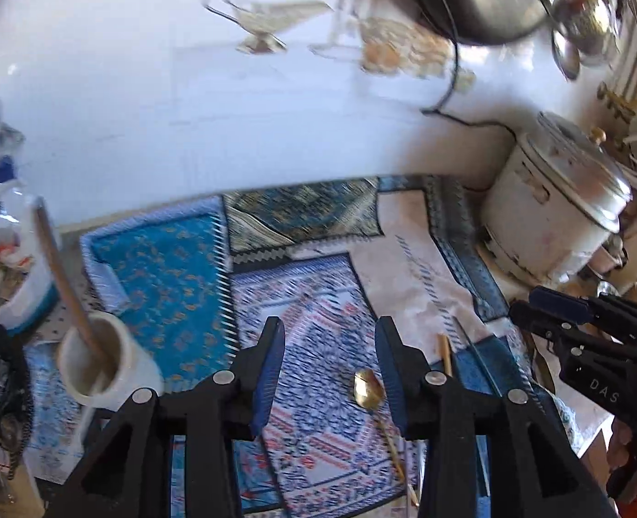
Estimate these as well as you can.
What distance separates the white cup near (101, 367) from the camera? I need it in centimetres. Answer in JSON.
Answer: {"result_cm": 20.3}
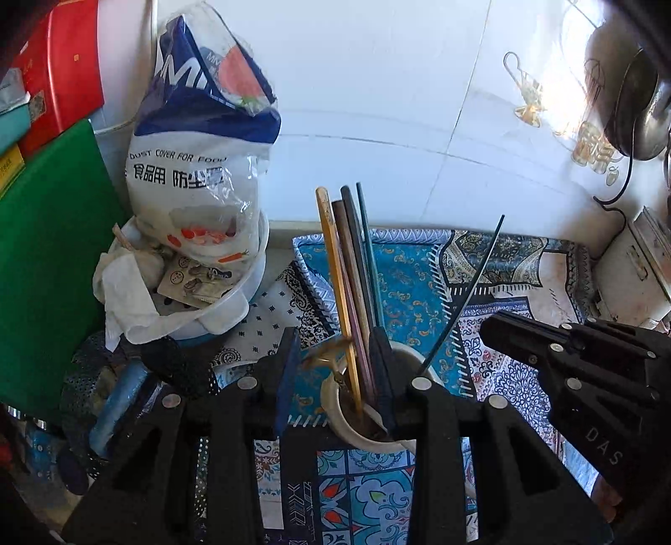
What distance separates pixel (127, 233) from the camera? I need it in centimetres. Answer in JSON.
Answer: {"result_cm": 23.4}
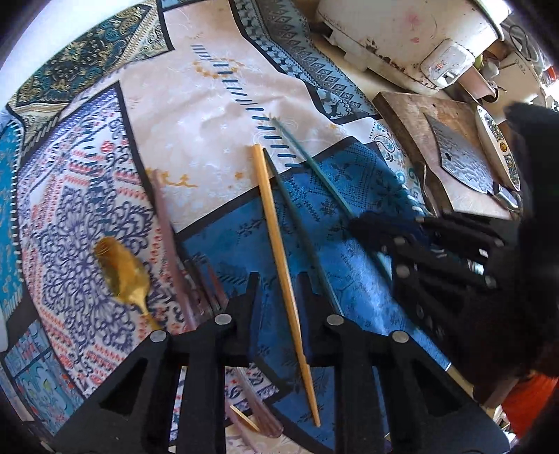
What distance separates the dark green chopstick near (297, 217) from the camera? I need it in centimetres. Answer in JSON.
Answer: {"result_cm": 15.4}
